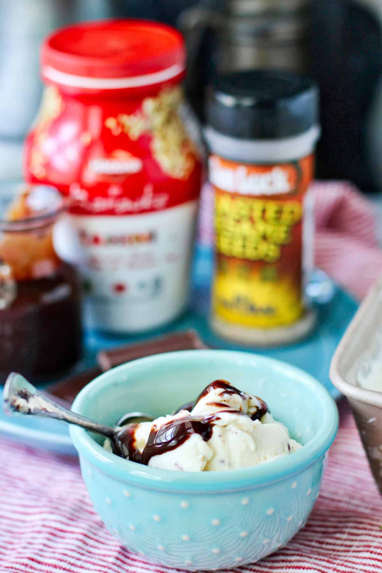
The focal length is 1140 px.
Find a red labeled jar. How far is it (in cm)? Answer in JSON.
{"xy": [120, 166], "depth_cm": 61.4}
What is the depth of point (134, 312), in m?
0.653
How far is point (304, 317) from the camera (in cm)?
65.6
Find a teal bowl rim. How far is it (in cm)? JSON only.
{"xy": [209, 478], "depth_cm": 42.0}
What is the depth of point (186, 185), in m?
0.635
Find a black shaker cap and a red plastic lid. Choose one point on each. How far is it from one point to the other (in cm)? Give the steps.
Black shaker cap: pixel (262, 104), depth ≈ 58.0 cm
Red plastic lid: pixel (113, 54), depth ≈ 61.6 cm
Offset in the image plane ≈ 8.5 cm
Depth offset = 61.6 − 58.0 = 3.6 cm
Straight-line distance = √(offset in the image plane² + depth offset²) = √(8.5² + 3.6²) = 9.2 cm
